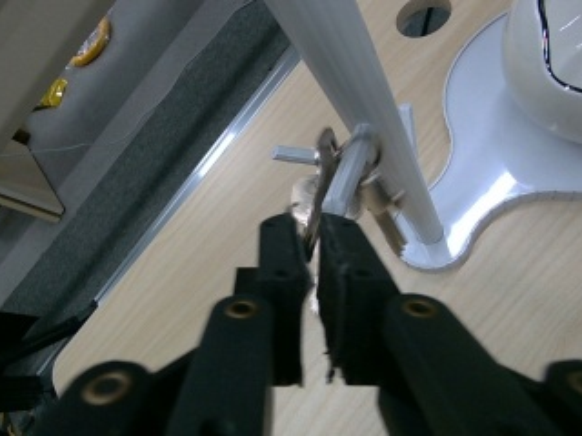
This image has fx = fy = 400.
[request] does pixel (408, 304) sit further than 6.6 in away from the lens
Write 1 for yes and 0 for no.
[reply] 0
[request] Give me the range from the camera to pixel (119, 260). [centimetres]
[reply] 130.7 cm.
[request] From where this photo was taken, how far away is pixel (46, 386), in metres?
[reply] 1.282 m.
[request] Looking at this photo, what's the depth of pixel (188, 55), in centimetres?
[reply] 145.7 cm.
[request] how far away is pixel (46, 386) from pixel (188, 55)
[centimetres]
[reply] 127.1 cm.
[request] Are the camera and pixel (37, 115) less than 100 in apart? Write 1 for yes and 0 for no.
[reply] 1
